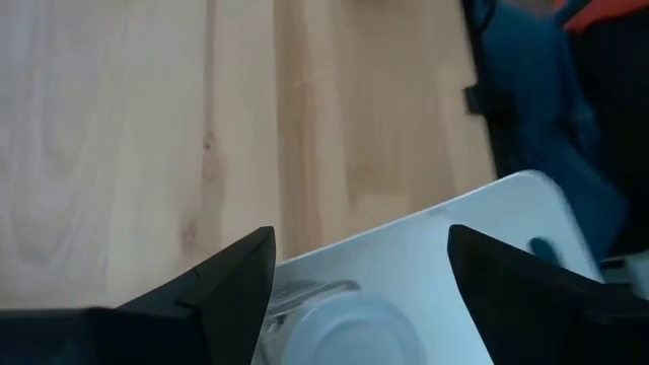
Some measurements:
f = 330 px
nearer jaws the white tray seen at (507,219) vs the white jar lid seen at (349,330) - the white jar lid
